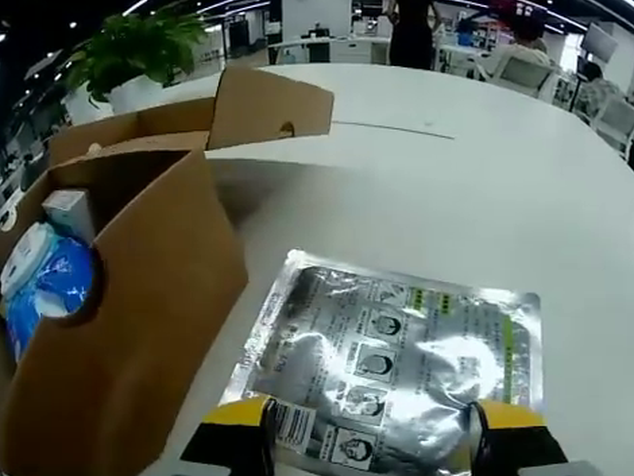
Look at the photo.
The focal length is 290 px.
1. From the surface at <513, 231>, how far is the surface at <305, 343>, in cm?
about 17.5 centimetres
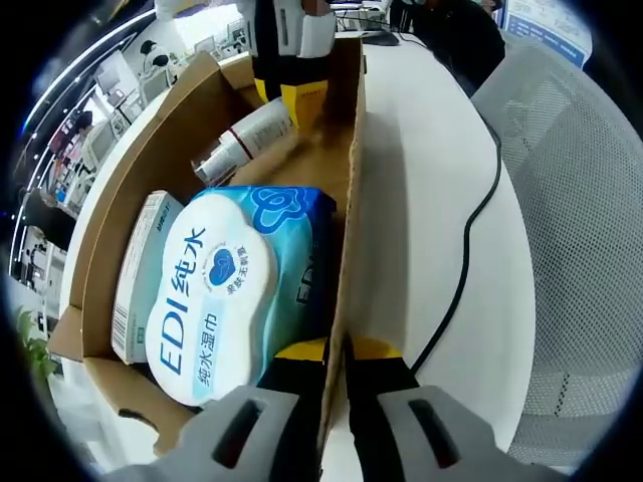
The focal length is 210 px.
2. From the surface at <461, 123>, how far is the surface at <338, 182>, in cm?
about 16.6 centimetres
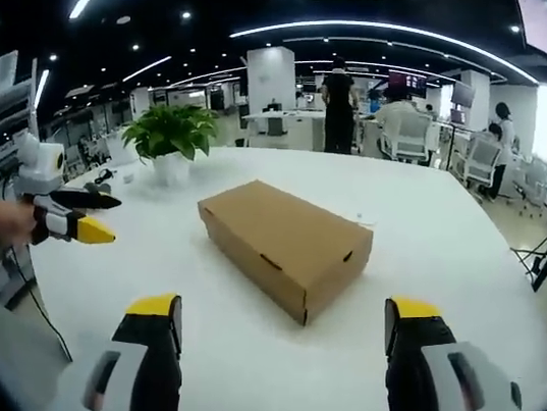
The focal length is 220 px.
3. From the surface at <273, 101>, how far is the surface at <364, 221>, in cm?
about 526.1 centimetres
